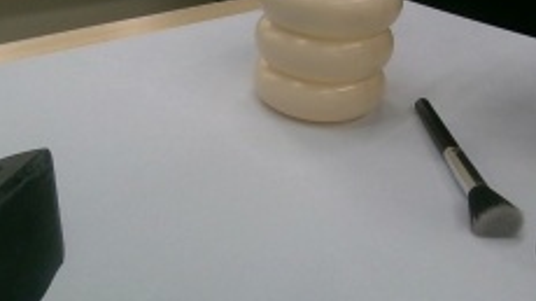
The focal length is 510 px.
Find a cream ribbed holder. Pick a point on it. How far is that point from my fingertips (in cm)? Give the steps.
Where the fingertips would meet: at (295, 162), depth ≈ 11.2 cm
Cream ribbed holder: at (329, 10), depth ≈ 31.9 cm
Ahead = object depth − fingertip depth = 31.9 − 11.2 = 20.7 cm
Right of the fingertips ≈ 4.2 cm
Down from the fingertips ≈ -8.4 cm
Total distance = √(ahead² + right² + down²) = √(20.7² + 4.2² + (-8.4)²) = 22.7 cm
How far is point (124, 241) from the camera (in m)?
0.251
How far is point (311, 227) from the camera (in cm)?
26.8
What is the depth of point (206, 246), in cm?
25.2
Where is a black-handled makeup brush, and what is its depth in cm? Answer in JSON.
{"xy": [495, 215], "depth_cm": 26.5}
